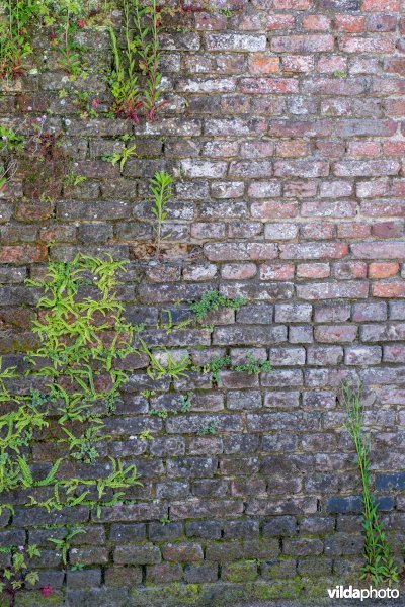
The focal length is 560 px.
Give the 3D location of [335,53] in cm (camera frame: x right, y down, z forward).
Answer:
(55, -103, 229)

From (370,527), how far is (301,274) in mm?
1133

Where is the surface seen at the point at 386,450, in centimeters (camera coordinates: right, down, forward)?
(81, 65, 244)

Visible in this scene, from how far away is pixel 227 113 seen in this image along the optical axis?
2287mm

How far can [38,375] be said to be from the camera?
2.32m

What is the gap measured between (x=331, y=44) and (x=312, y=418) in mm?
1568

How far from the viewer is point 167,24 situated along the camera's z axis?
2244 millimetres

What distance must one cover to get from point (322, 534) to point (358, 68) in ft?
6.56

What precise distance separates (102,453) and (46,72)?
5.19 feet

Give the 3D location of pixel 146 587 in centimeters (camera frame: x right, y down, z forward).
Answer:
(-24, 122, 239)

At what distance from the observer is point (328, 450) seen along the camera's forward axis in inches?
95.6

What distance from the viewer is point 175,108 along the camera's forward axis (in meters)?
2.27

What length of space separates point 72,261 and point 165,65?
882 mm

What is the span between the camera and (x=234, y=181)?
91.2 inches

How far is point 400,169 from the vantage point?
2344mm

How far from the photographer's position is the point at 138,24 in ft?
7.20

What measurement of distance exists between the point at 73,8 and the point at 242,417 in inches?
70.7

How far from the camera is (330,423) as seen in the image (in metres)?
2.42
